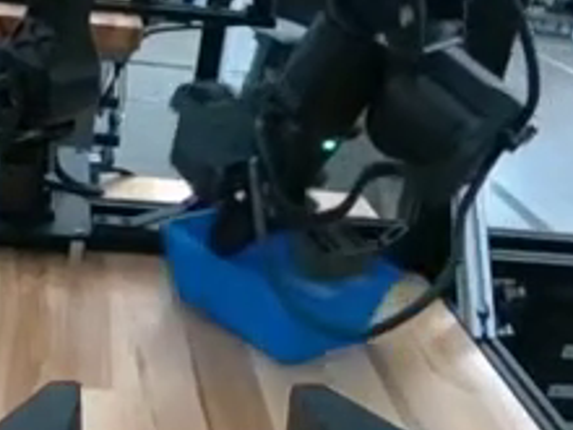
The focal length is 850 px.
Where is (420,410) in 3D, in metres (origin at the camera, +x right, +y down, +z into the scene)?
(0.088, 0.133, 0.589)

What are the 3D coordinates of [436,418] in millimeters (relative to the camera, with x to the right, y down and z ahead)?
(97, 136, 582)

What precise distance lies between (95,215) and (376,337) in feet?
0.859

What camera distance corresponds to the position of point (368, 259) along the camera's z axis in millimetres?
609

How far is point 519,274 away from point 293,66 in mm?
359

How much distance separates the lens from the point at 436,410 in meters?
0.593

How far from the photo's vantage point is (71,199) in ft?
2.420

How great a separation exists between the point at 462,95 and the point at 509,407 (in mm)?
228

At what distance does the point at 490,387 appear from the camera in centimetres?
63.7

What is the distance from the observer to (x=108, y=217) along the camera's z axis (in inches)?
29.18

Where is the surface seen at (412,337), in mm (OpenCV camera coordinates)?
(95, 96, 683)

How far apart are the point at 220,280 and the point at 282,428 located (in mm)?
138

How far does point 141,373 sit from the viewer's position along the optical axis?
560 millimetres

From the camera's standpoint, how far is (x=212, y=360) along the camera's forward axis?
0.592m

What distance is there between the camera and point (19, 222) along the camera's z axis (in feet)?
2.265

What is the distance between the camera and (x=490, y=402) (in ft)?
2.015
